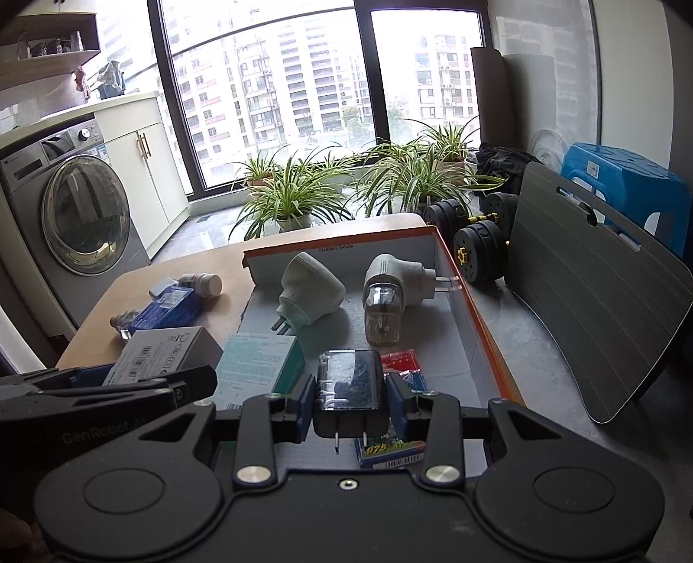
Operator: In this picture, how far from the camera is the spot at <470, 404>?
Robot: 0.223 meters
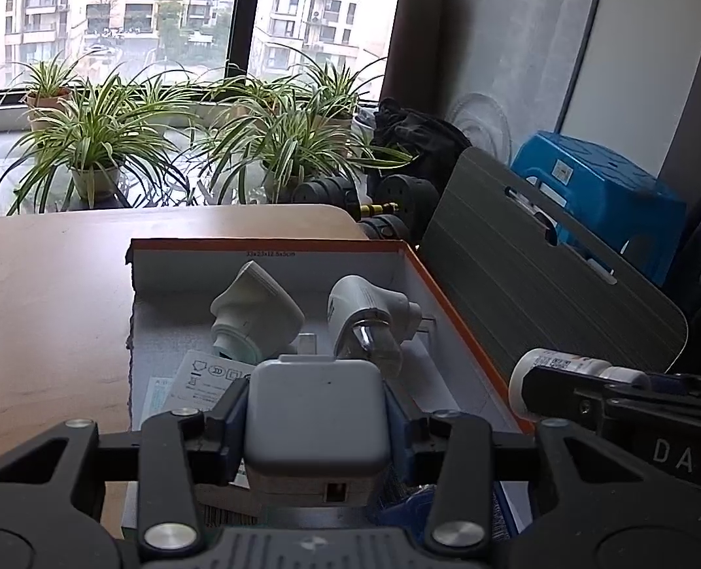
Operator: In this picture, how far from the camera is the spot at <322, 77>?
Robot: 1.652 meters
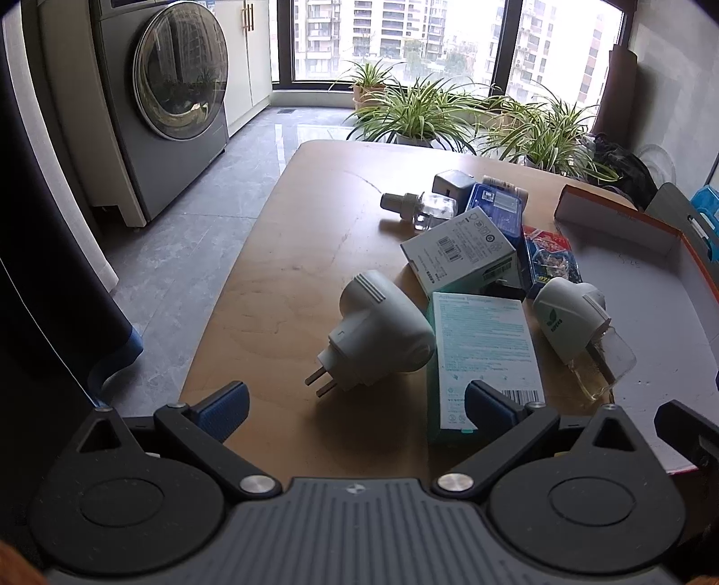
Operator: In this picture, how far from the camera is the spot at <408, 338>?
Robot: 0.182 meters
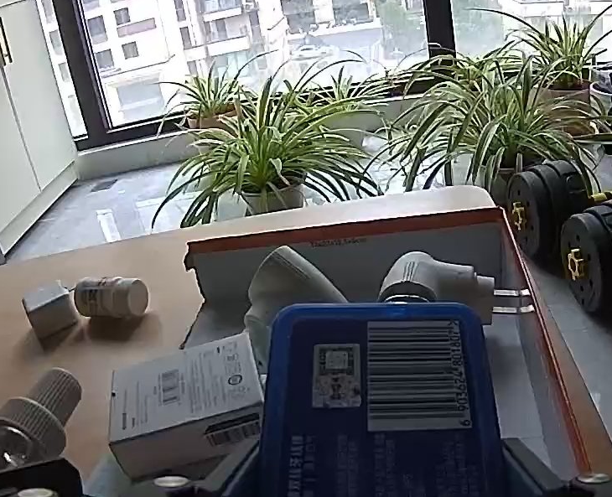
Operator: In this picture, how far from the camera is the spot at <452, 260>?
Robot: 0.419 meters
